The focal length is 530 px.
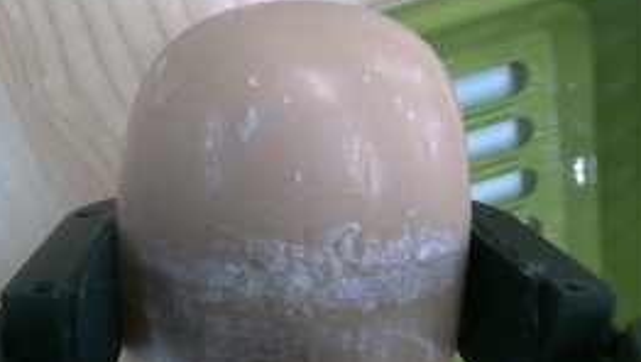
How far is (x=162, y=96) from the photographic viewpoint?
0.246ft

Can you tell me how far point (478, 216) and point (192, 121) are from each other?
0.05m

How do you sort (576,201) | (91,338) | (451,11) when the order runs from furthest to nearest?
(576,201) → (451,11) → (91,338)

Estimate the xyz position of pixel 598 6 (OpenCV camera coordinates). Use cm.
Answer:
(7.5, -4.7, 16.0)

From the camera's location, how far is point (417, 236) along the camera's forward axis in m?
0.08

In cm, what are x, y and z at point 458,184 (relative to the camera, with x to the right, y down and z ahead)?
(2.0, 0.1, 8.3)

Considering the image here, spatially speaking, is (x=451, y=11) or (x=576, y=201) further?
(x=576, y=201)

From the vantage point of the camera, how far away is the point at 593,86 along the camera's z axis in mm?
177

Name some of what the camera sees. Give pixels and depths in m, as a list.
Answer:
- green soap dish [593, 111]: 0.180 m

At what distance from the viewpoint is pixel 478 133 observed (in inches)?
7.11

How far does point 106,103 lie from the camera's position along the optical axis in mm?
153

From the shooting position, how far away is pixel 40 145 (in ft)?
0.49

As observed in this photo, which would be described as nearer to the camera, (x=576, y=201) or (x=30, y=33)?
(x=30, y=33)

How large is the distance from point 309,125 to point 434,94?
0.066 feet

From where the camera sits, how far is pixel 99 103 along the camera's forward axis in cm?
15.3

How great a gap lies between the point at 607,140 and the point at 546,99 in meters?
0.02

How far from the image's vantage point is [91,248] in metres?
0.08

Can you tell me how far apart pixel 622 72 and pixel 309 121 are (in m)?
0.13
